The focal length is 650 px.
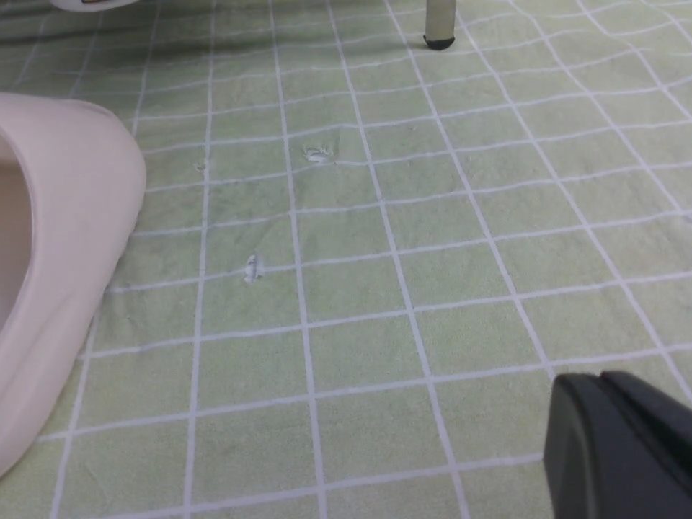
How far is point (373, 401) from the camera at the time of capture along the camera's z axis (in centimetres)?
26.3

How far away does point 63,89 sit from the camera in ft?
1.569

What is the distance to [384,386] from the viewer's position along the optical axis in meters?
0.268

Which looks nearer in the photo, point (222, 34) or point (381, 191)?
point (381, 191)

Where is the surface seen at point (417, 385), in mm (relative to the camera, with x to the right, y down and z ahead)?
(29, 51, 268)

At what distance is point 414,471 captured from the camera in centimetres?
24.0

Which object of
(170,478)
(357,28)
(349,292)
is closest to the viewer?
(170,478)

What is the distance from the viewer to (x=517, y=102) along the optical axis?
42.1 cm

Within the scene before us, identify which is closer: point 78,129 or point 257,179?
point 78,129

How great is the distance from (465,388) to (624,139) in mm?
203

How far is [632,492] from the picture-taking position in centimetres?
7.8

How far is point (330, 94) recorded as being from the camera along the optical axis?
445 millimetres

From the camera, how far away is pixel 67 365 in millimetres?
274

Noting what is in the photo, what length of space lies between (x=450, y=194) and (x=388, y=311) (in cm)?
9.1

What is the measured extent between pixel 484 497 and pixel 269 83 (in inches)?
12.92

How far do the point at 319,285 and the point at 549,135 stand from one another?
0.579 ft

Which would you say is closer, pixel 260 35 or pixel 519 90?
pixel 519 90

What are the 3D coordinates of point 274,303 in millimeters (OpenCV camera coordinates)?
(-34, 21, 307)

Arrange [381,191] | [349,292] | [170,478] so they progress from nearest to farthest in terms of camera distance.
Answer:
[170,478] < [349,292] < [381,191]

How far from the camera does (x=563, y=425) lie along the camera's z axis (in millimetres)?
112

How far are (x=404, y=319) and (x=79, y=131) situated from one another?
18.6cm

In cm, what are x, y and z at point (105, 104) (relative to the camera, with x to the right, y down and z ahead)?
(-16.9, -11.0, 45.7)

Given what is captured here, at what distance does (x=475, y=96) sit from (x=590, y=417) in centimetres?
35.8
